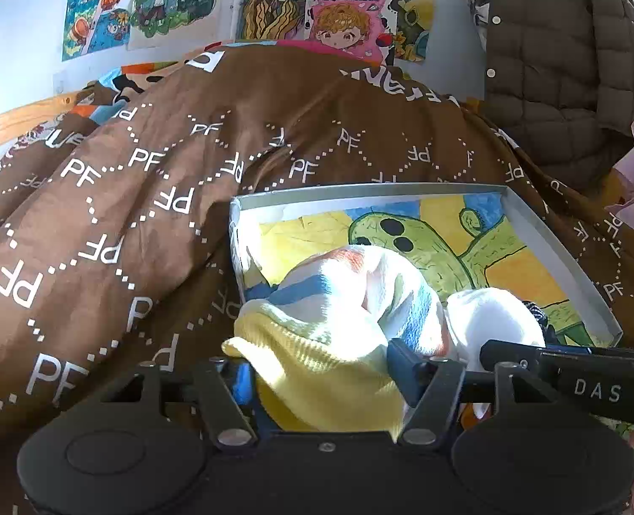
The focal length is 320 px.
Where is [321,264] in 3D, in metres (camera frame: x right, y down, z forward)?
(0.002, 0.003, 0.146)

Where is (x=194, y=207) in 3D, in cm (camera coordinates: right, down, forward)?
(-10.3, -4.3, 25.0)

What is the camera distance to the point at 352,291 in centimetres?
14.4

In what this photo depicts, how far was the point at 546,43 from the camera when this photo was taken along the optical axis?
1.302 ft

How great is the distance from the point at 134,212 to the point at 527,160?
0.538 m

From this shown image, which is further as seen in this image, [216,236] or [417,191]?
[417,191]

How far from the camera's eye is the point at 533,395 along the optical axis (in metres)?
0.066

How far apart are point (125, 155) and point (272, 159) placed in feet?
0.494

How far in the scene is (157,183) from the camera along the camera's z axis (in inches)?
9.51

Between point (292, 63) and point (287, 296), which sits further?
point (292, 63)

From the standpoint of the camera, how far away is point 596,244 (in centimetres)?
30.0

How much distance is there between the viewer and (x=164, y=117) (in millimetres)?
293

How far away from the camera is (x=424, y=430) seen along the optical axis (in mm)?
59

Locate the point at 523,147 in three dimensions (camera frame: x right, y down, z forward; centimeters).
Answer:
(39.9, -22.1, 49.6)

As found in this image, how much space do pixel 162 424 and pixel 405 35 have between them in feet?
3.137

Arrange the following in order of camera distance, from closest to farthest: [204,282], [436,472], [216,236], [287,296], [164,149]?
[436,472] < [287,296] < [204,282] < [216,236] < [164,149]

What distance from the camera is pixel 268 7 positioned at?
0.623 meters

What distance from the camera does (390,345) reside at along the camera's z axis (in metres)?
0.127

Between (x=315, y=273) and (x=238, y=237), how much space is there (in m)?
0.108

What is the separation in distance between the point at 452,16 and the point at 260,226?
2.958 ft

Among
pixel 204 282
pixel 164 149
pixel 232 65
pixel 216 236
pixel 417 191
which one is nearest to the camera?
pixel 204 282

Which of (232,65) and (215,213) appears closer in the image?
(215,213)

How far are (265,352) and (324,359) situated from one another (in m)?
0.024
